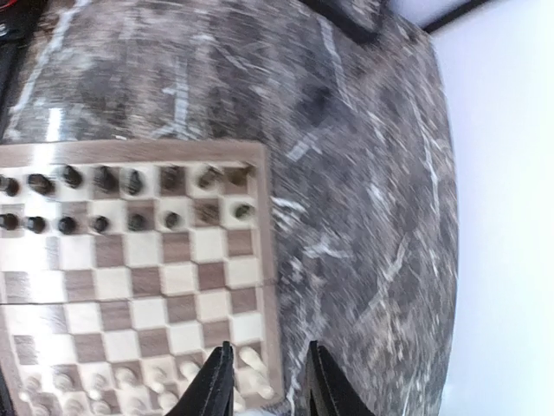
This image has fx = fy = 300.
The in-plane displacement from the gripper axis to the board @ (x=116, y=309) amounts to 5.3 inches to the left and 3.6 inches down.
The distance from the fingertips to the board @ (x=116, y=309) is 7.6 inches.
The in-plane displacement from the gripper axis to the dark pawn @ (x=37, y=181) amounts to 8.0 inches to the left and 0.8 inches up.
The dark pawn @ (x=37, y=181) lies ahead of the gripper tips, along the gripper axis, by 5.2 inches.
